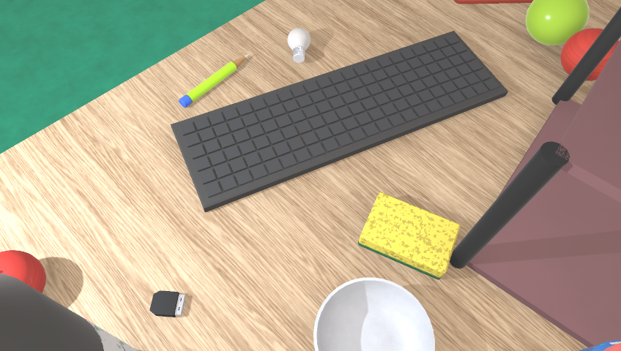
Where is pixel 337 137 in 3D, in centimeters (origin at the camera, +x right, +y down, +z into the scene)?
(3.3, -4.8, 55.9)

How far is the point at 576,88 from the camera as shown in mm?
588

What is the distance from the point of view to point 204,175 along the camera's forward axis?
52.4 cm

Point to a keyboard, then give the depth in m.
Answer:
(330, 118), 0.574 m

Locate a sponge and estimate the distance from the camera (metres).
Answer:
[409, 235], 0.486 metres

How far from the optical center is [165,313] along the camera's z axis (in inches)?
17.73

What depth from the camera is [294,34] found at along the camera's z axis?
63.0 centimetres

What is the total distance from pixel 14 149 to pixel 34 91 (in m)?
0.974

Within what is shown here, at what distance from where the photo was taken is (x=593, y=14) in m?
0.721

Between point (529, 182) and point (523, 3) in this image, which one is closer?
point (529, 182)

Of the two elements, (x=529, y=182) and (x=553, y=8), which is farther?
(x=553, y=8)

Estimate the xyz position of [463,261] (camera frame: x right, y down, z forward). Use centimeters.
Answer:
(16.2, 9.1, 47.6)

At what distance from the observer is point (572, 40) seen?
61.7 centimetres

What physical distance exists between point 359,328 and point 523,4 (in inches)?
23.36

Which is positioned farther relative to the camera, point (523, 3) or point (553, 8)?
point (523, 3)

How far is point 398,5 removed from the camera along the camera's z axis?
71.6cm

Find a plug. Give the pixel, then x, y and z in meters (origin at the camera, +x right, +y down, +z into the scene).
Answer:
(168, 303), at (-0.144, 0.130, 0.455)

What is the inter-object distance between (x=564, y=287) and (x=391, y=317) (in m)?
0.190

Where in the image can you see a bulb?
(299, 43)

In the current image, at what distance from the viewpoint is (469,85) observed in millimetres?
615

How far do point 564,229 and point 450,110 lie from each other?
19.8 centimetres
